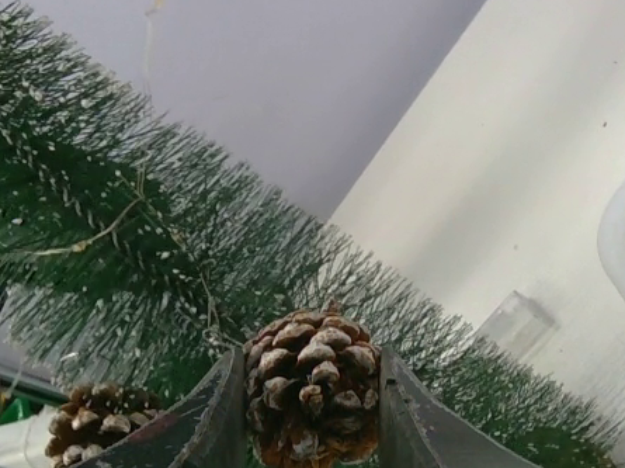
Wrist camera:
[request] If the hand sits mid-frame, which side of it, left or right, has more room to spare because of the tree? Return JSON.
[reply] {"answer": "right"}
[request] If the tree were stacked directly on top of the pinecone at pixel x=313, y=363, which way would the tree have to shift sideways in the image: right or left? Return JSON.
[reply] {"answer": "right"}
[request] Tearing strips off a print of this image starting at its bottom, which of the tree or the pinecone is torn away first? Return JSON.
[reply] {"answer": "the pinecone"}
